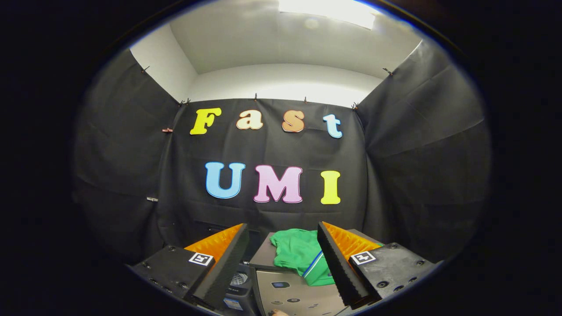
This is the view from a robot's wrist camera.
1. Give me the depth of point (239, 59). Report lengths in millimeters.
Approximately 1659 millimeters.
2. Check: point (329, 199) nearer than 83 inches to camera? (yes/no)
Yes.
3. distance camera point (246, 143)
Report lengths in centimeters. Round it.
Approximately 110 centimeters.
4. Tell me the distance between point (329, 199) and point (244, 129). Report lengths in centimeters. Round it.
Approximately 94 centimeters.
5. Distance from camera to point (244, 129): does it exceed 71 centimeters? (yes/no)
Yes.
